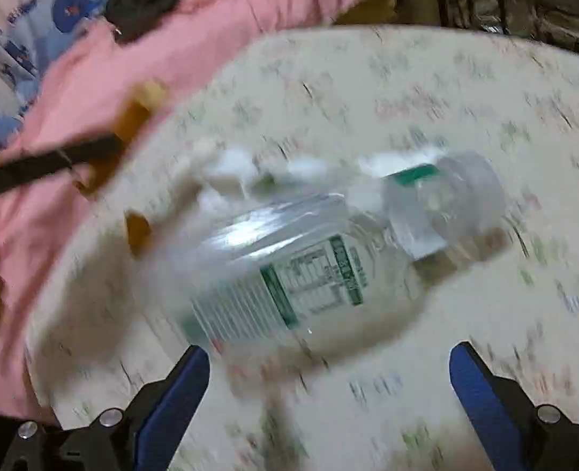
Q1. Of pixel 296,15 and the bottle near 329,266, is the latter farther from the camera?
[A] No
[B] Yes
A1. A

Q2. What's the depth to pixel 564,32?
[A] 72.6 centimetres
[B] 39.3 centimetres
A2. A

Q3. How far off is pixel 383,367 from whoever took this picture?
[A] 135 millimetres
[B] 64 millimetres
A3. A

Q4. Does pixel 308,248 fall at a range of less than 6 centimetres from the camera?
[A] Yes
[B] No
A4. B

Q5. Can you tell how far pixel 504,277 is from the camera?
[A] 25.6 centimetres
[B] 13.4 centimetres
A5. B

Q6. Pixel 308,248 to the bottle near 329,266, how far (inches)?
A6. 0.4 inches

